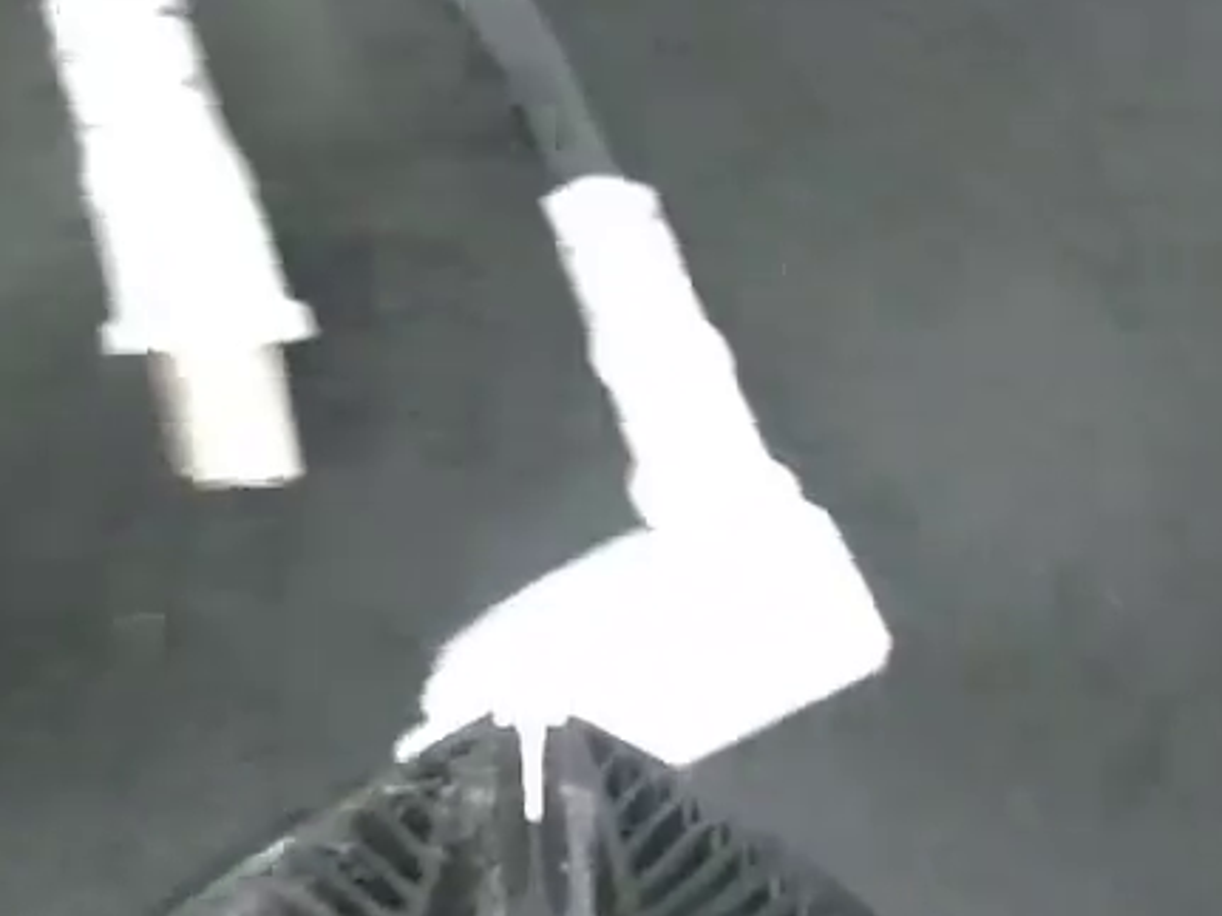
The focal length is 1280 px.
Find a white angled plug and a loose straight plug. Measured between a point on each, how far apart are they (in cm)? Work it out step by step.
White angled plug: pixel (662, 628), depth ≈ 14.8 cm
Loose straight plug: pixel (171, 208), depth ≈ 14.5 cm
Difference in the image plane ≈ 7.3 cm
Depth difference = 14.8 - 14.5 = 0.3 cm
Distance = sqrt(difference in the image plane^2 + depth difference^2) = sqrt(7.3^2 + 0.3^2) = 7.3 cm
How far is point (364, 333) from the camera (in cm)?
15.6
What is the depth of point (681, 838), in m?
0.111
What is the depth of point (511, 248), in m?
0.154
